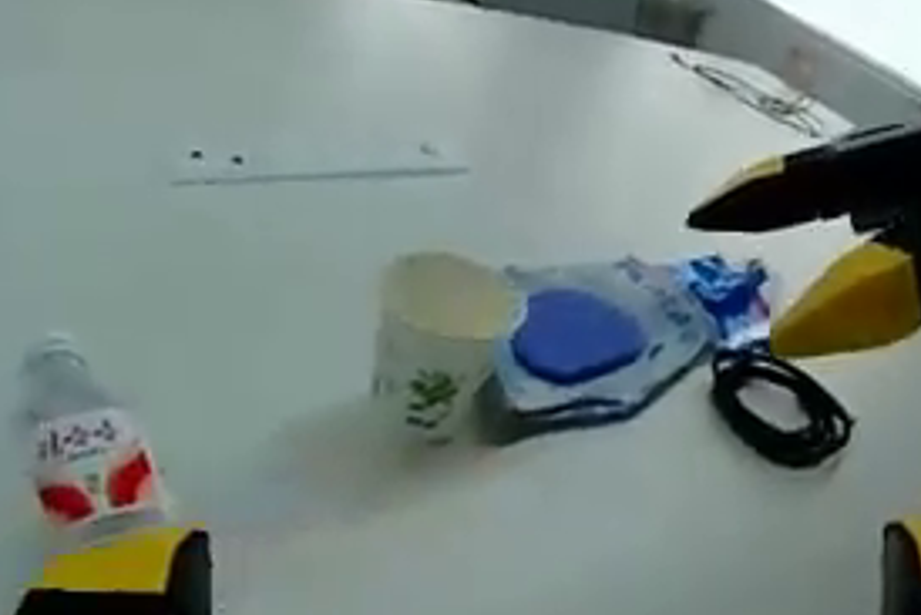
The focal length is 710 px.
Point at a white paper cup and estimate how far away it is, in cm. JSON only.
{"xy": [448, 307], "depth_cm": 36.4}
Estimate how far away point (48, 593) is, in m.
0.07
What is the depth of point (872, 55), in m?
2.36
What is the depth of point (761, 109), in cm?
151.0
